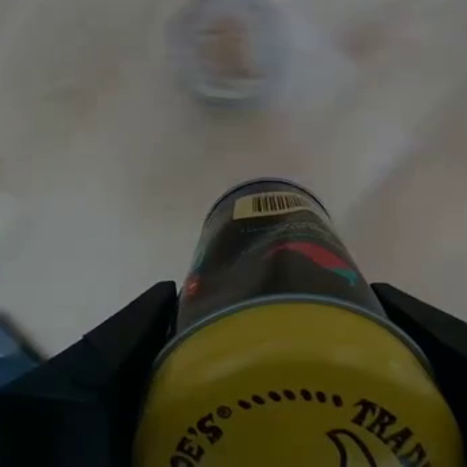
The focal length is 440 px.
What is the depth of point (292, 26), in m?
0.202
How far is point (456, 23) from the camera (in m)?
0.204
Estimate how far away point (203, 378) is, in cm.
5.9
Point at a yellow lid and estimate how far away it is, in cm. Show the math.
Position in the image: (294, 386)
Edge pixels: (151, 385), (433, 385)
Size in pixels = 433 - 151 = 282 px
Actual size ~ 4.0 cm
Distance from the camera = focal length * actual size / size in pixels = 440 * 4.0 / 282 = 6.2 cm
